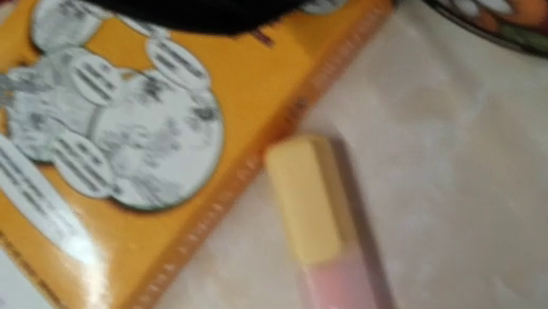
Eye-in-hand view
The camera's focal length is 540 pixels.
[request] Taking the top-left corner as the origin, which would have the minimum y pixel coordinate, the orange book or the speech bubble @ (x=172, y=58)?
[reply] the speech bubble
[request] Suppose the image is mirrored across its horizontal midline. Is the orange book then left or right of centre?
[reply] left
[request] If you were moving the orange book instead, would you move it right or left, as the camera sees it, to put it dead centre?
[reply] right
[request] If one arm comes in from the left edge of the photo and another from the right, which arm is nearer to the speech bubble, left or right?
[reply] left
